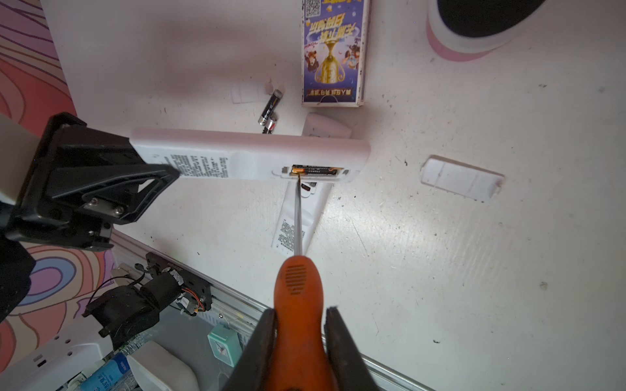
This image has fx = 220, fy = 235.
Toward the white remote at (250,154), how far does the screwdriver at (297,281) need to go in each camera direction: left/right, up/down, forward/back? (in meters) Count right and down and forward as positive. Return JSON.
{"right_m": -0.037, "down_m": -0.064, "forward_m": 0.072}
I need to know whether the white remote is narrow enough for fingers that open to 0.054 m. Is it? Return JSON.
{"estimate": true}
